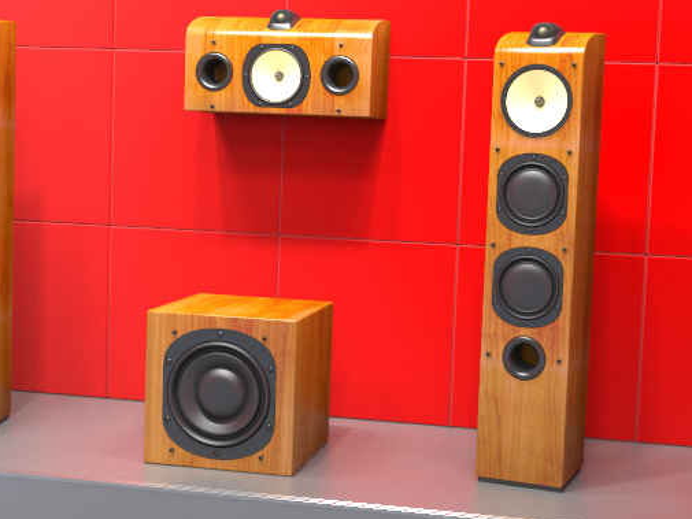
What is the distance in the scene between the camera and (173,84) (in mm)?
3411

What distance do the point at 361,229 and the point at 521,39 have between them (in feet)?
2.69

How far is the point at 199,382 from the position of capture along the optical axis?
9.27 ft

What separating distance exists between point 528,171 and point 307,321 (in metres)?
0.62

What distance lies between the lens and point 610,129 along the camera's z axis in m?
3.15

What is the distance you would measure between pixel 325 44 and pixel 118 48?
70cm

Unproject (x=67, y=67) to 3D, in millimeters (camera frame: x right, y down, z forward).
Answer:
(-790, -546, 3479)

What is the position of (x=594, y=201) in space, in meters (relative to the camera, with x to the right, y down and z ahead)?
(0.58, -0.14, 2.83)

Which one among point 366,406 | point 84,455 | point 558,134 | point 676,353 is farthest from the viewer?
point 366,406

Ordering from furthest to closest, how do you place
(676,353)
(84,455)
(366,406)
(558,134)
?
(366,406), (676,353), (84,455), (558,134)

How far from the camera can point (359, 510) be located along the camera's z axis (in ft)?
8.43

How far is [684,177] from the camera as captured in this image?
10.2 ft

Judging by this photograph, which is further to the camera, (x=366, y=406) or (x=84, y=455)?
(x=366, y=406)

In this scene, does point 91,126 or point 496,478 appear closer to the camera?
point 496,478

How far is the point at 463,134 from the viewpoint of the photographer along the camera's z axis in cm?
324

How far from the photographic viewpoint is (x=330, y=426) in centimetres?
329

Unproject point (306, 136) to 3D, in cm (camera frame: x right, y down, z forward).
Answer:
(-11, -34, 334)

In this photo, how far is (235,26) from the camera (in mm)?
3137

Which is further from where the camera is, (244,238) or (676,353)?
(244,238)

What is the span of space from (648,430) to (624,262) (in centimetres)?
45

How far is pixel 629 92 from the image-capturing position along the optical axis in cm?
313

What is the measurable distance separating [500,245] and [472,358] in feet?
2.08

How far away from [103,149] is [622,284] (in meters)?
1.50
